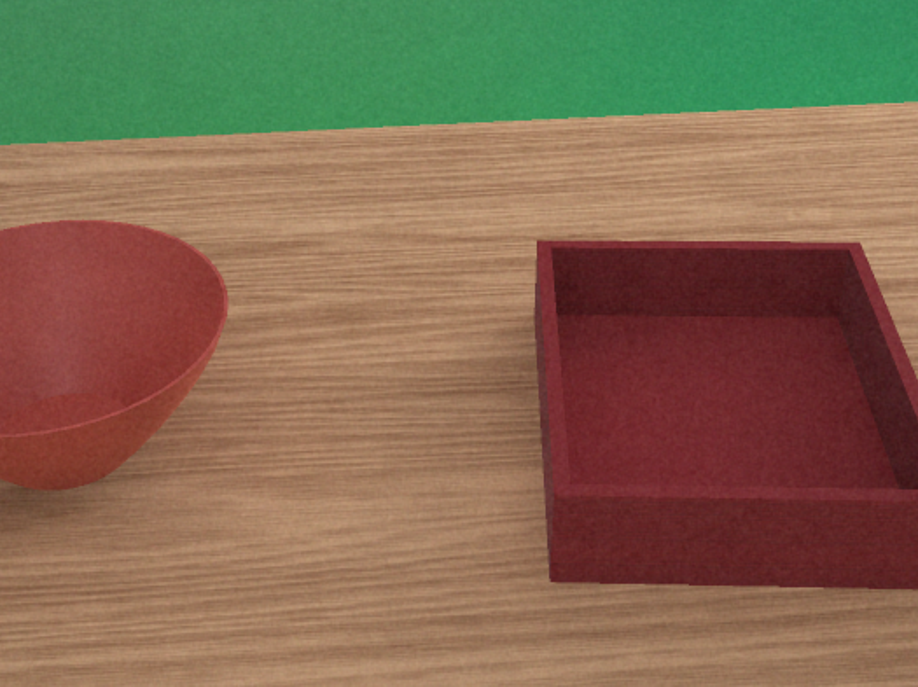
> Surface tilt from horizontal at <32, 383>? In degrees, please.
50°
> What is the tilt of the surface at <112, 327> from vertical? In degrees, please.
37°
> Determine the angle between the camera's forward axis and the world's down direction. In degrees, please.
54°
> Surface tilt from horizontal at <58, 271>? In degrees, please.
58°
